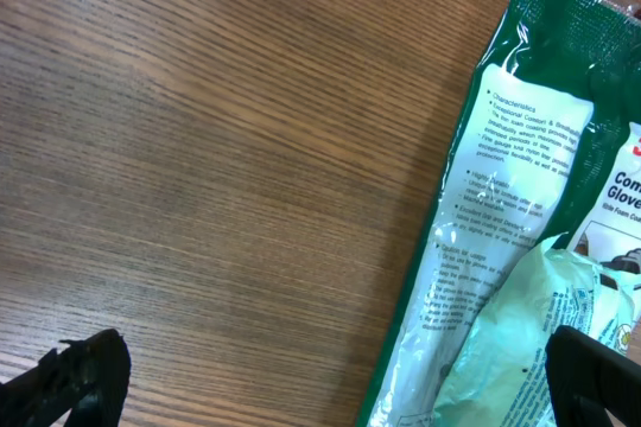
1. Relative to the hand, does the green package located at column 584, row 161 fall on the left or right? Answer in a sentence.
Aligning the TCP with the green package located at column 584, row 161 requires a shift to the right.
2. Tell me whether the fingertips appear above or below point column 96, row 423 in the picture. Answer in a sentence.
The fingertips appear above point column 96, row 423 in the picture.
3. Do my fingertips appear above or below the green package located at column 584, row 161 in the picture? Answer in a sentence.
In the picture, the fingertips are below the green package located at column 584, row 161.
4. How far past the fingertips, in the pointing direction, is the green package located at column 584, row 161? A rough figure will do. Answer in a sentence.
In the pointing direction, the distance still to close between the jaws and the green package located at column 584, row 161 is 9 centimetres.
